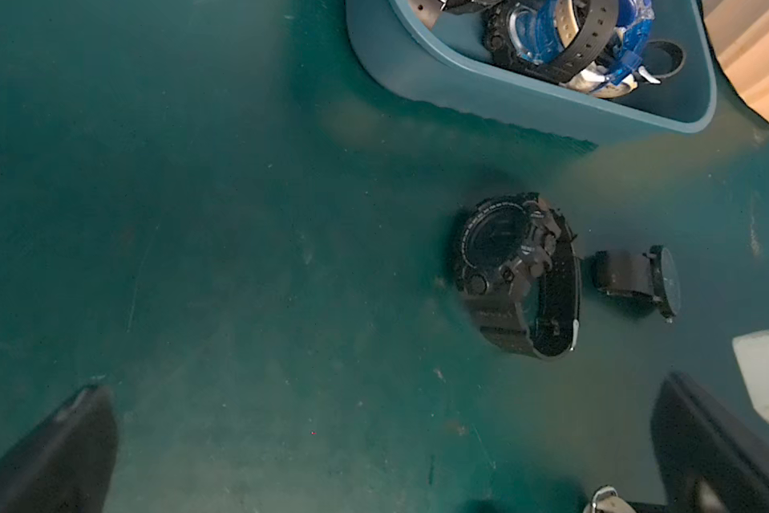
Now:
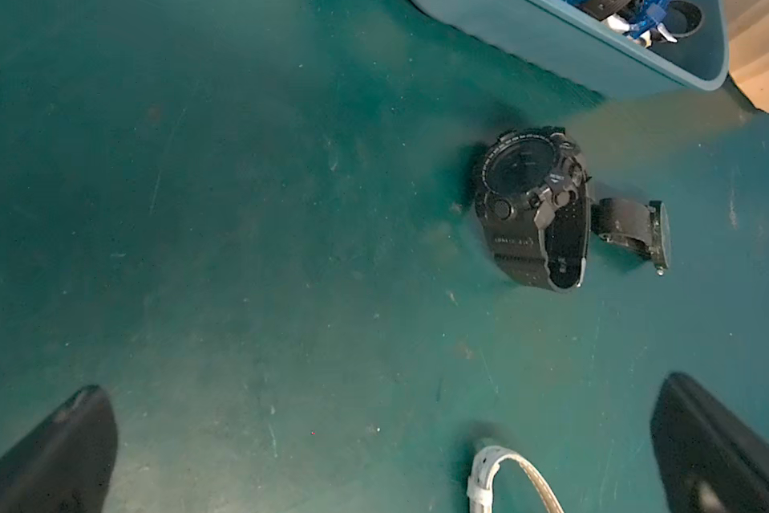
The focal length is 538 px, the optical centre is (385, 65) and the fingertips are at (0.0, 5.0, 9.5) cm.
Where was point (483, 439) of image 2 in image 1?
out of view
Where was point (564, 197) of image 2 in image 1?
[538, 268]
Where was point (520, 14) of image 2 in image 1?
[479, 86]
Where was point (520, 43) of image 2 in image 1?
[492, 109]
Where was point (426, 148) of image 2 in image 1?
[404, 226]
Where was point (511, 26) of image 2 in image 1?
[476, 96]
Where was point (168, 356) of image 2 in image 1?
[150, 469]
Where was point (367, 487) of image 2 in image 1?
out of view
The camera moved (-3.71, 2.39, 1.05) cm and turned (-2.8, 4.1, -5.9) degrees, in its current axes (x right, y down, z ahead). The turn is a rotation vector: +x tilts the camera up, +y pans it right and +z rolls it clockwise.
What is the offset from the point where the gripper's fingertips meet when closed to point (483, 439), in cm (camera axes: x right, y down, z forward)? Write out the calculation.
Same point in image 1: out of view, so can't triangulate
Estimated depth ≈ 23.8 cm
Right of the camera ≈ 4.3 cm
Down from the camera ≈ 15.4 cm
Offset = (right, down, depth) - fingertips = (4.3, 15.4, 23.8) - (0.0, 5.0, 9.5) = (4.3, 10.4, 14.3) cm
If I closed now, would that point be between the fingertips? no
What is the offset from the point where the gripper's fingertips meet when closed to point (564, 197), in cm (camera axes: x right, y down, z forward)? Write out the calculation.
Same point in image 1: (538, 268)
Lens distortion: small
Without the rotation = (538, 268) rotated by (2.8, -4.1, 5.9) degrees = (475, 248)
Shift in x = 475 - 564 = -89 px
Pixels from centre = 475 - 385 = 90 px
Depth = (focal length × move right - pixels from centre × move ahead) / shift = (538 × (-3.71) - 90 × 1.05) / (-89) = (-1995.98 - 94.5) / (-89) = -2090.48 / (-89) = 23.5 cm
Right of the camera ≈ 7.8 cm
Down from the camera ≈ 5.4 cm
Offset = (right, down, depth) - fingertips = (7.8, 5.4, 23.5) - (0.0, 5.0, 9.5) = (7.8, 0.4, 14.0) cm
If I closed now, would that point be between the fingertips? no
